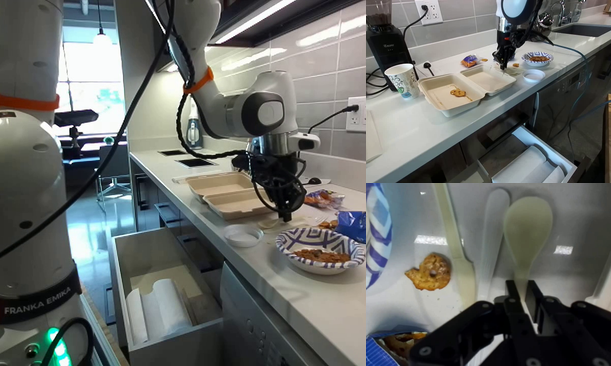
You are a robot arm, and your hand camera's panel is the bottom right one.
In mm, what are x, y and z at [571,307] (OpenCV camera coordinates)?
(55, 22, 125)

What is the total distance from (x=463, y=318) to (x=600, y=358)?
0.066 meters

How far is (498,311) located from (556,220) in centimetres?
8.7

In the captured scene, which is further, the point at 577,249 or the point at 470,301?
the point at 470,301

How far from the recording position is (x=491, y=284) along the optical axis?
179 mm

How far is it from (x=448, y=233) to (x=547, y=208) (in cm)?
8.1

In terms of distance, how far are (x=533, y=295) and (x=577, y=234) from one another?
0.064 meters

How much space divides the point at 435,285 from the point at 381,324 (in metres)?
0.087

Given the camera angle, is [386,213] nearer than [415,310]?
Yes

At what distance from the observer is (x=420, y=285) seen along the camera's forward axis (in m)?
0.175

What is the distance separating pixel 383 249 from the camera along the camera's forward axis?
0.124 meters

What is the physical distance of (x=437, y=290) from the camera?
182 mm

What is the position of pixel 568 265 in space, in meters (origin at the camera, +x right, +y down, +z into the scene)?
(0.072, -0.009, 0.170)

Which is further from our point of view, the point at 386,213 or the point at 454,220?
the point at 454,220

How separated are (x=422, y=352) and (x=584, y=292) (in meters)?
0.161

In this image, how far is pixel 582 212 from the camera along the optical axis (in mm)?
148

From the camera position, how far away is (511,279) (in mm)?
176

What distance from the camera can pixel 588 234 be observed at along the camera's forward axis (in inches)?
6.15

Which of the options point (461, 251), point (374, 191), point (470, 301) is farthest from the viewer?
point (470, 301)

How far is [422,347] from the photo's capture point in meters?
0.085

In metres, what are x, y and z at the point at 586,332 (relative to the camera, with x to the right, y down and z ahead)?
(0.046, 0.028, 0.090)

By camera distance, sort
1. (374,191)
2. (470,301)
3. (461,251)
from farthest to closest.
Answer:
(470,301)
(461,251)
(374,191)

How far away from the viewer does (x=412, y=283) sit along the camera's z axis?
0.586 ft
